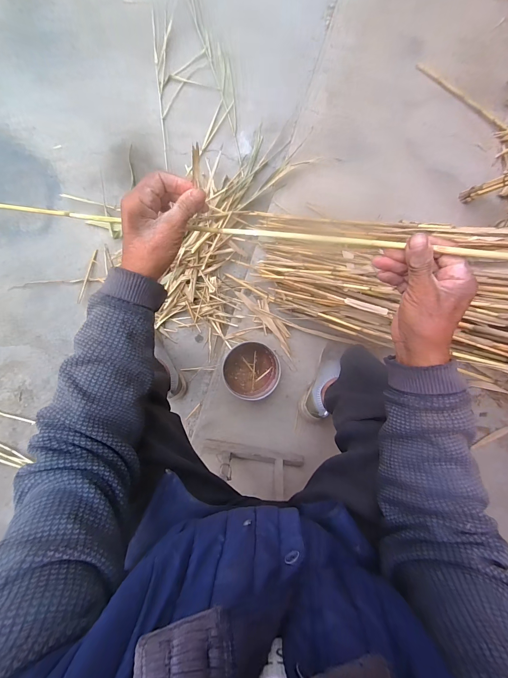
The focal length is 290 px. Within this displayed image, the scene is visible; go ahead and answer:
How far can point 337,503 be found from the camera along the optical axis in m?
0.41

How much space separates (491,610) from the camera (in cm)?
24.5

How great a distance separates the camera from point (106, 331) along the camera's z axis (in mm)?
317

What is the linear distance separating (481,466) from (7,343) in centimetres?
154.4

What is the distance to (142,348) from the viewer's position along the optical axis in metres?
0.35

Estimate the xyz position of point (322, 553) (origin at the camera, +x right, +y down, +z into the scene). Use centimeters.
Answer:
(6.8, 21.3, 28.6)

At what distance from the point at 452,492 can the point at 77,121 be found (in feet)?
3.90

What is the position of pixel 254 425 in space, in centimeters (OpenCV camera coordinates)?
(0.3, 26.3, 87.3)

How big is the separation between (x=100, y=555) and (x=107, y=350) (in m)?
0.19

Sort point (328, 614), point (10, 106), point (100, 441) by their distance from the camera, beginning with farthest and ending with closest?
point (10, 106)
point (100, 441)
point (328, 614)

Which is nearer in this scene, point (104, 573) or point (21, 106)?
point (104, 573)

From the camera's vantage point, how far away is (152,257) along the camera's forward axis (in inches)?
12.52

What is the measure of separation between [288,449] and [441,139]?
1110 millimetres

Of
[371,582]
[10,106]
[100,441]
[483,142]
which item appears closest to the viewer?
[371,582]

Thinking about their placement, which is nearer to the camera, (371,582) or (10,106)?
(371,582)

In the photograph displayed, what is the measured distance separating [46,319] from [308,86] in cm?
105.9

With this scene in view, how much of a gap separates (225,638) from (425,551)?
0.24m

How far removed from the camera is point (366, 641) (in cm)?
20.4

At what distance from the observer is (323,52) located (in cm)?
88.1

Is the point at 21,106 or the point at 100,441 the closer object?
the point at 100,441

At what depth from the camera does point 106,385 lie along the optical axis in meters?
0.32

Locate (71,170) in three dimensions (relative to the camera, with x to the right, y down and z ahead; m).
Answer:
(-0.530, -0.489, 0.832)

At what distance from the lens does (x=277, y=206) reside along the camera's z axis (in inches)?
33.80
